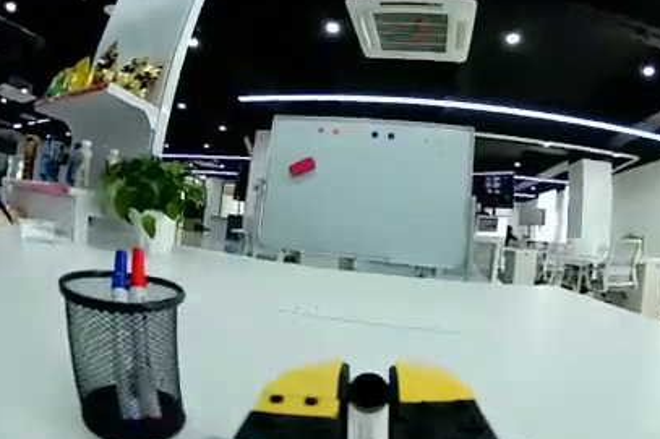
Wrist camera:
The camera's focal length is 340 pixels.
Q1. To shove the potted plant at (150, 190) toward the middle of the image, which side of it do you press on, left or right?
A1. left

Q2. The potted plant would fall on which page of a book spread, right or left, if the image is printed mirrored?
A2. right

